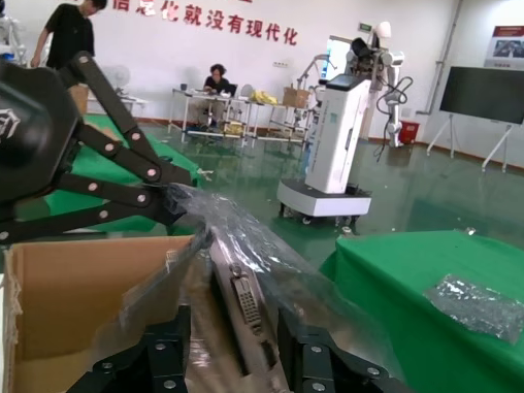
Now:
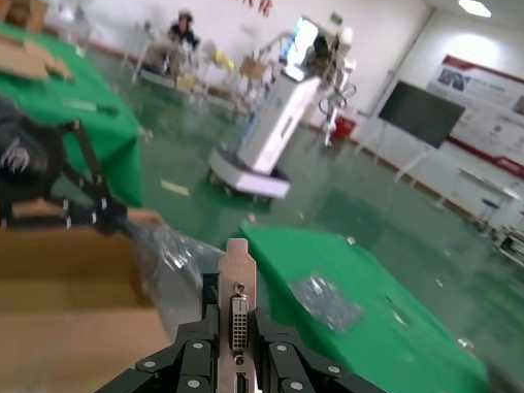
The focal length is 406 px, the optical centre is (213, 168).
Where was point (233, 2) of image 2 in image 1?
[258, 41]
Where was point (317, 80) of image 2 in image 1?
[367, 82]
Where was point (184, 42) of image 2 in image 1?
[222, 93]
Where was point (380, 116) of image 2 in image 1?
[441, 109]
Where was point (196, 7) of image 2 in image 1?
[225, 58]
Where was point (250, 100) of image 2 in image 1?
[301, 129]
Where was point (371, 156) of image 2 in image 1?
[446, 152]
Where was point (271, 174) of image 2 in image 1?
[347, 193]
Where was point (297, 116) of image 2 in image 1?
[356, 125]
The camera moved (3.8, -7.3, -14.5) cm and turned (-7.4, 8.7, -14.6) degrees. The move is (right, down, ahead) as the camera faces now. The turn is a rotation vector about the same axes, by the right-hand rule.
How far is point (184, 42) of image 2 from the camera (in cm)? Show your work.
In image 1: (222, 93)
Lens distortion: small
Corrected for the turn = (222, 93) rotated by (7.4, -8.7, 14.6) degrees = (186, 34)
Disparity in y = 34 - 42 = -8 px, too small to triangulate
Estimated depth ~ 583.0 cm
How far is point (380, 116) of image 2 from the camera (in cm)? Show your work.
In image 1: (441, 109)
Lens distortion: small
Corrected for the turn = (441, 109) rotated by (7.4, -8.7, 14.6) degrees = (383, 110)
Disparity in y = 110 - 116 = -6 px, too small to triangulate
Estimated depth ~ 785.6 cm
